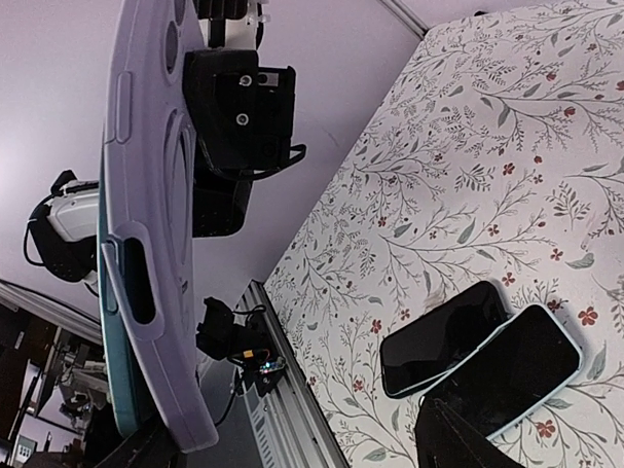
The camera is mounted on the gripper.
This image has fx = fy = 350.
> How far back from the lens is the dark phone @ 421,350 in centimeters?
33.2 centimetres
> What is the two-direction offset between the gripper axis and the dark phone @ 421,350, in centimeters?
12.7 centimetres right, 15.1 centimetres down
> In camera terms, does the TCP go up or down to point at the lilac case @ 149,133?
up
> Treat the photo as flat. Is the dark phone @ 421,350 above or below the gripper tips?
above
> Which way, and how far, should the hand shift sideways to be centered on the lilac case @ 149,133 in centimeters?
3.6 centimetres left
